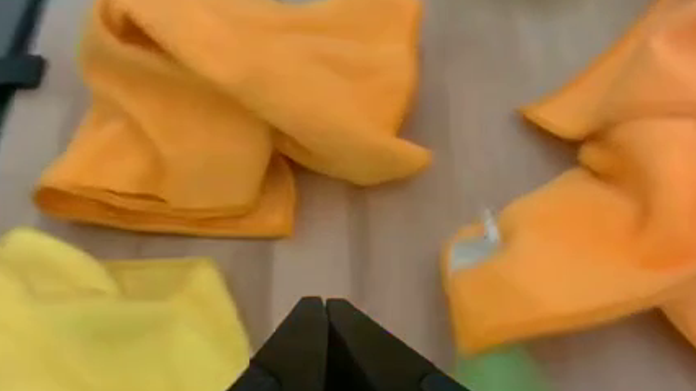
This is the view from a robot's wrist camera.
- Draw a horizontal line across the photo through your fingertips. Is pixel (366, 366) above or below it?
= below
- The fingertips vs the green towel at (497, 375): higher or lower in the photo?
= higher
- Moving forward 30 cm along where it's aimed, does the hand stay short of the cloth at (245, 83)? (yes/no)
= no
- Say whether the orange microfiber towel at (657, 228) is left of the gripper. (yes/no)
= no
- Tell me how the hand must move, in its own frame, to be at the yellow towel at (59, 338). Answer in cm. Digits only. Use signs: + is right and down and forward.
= (-9.2, 5.2, 7.2)
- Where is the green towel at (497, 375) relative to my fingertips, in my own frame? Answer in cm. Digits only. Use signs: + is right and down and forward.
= (7.9, 7.8, 8.4)
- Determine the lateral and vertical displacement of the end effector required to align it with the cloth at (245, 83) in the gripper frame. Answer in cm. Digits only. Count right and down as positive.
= (-2.5, -3.3)
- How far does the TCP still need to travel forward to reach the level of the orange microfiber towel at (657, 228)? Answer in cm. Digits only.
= 8.6
